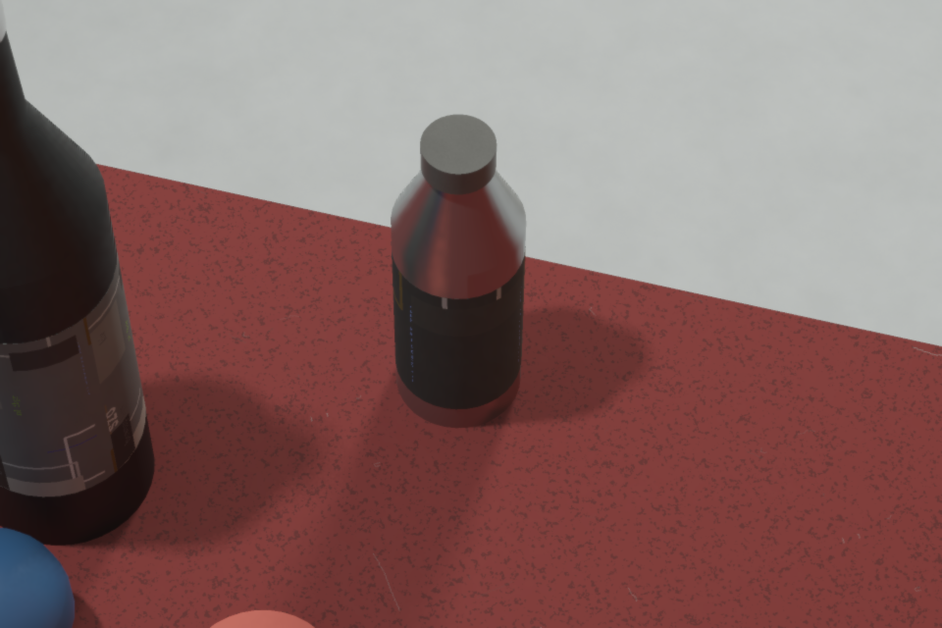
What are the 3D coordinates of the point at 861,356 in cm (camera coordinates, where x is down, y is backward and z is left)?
(1.9, -114.1, -17.3)

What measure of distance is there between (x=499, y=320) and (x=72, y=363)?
18.3 cm

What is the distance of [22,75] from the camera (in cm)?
213.8

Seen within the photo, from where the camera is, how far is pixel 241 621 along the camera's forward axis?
1042 millimetres

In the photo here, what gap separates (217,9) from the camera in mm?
2181

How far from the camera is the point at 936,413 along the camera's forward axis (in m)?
1.124

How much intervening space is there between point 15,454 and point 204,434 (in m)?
0.112

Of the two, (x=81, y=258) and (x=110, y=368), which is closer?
(x=81, y=258)

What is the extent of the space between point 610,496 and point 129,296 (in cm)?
23.8

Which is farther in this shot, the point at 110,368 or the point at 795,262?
the point at 795,262

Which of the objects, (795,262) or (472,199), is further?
(795,262)

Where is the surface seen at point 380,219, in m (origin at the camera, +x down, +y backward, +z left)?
(-0.076, -2.053, 0.072)

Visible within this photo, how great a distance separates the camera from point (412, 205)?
1024mm

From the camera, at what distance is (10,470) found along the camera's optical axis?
1039mm

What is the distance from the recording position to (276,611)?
1.045m

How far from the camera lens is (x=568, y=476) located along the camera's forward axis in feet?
3.625

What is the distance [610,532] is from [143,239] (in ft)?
0.852
